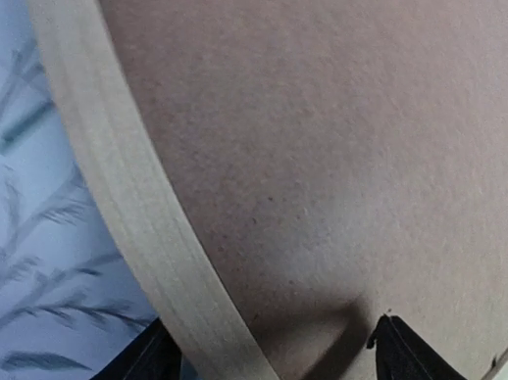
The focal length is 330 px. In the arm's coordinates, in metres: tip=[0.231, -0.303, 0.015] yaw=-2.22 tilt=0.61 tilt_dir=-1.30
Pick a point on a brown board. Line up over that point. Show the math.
Brown board: pixel (364, 106)
Where the gripper would land: (278, 334)
Gap right in the picture ≈ 0.027 m
Gap up in the picture ≈ 0.071 m
Picture right, in the arm's axes = (cos(yaw), sin(yaw)) = (cos(-2.22), sin(-2.22)) = (-0.605, -0.797)
Picture up, in the arm's axes = (-sin(yaw), cos(yaw)) = (0.797, -0.605)
Move = gap right * picture right + gap up * picture up = 0.027 * (-0.605, -0.797) + 0.071 * (0.797, -0.605) = (0.040, -0.064) m
New position = tip + move = (0.231, -0.303) + (0.040, -0.064) = (0.271, -0.367) m
Length of the move = sqrt(0.040^2 + (-0.064)^2) = 0.075 m
Lined up already (within 0.02 m)? 0.075 >= 0.02, so no
